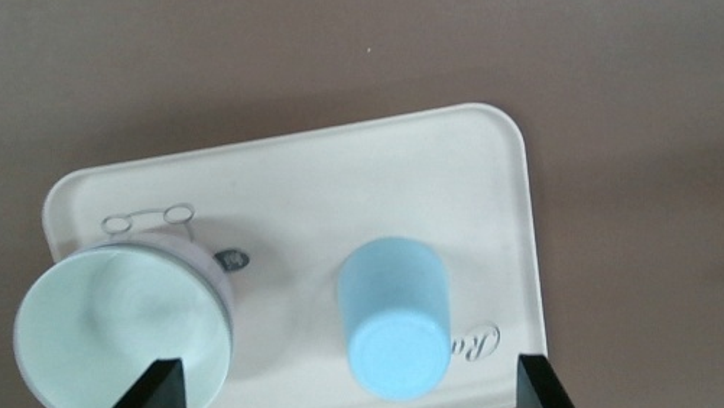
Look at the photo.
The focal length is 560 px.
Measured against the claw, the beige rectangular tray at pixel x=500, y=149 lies right.
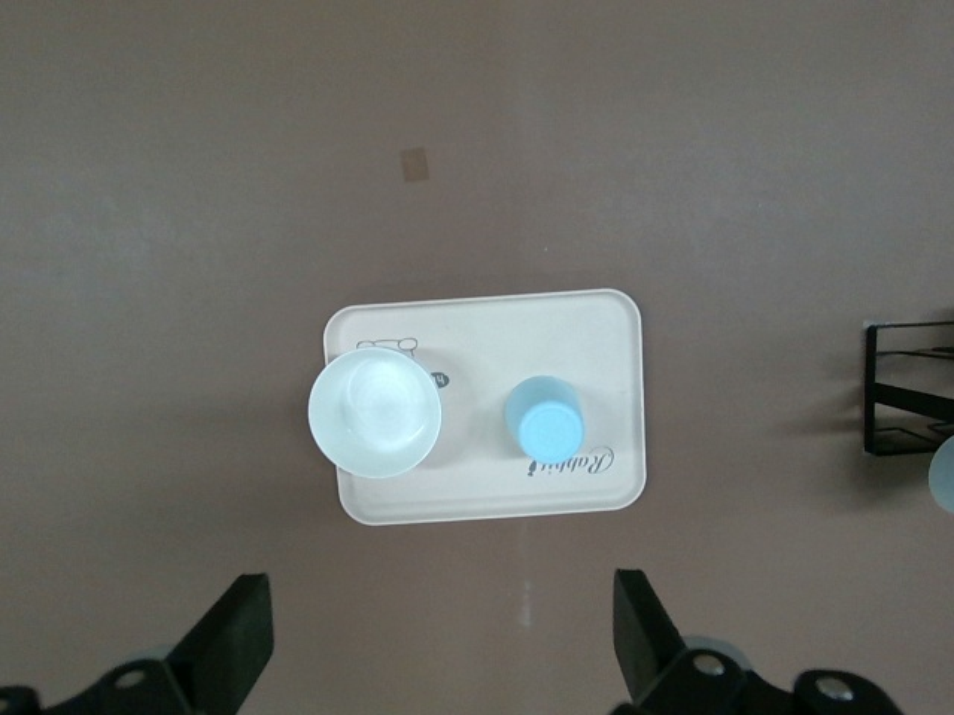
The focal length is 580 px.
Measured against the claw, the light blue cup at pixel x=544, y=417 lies right.
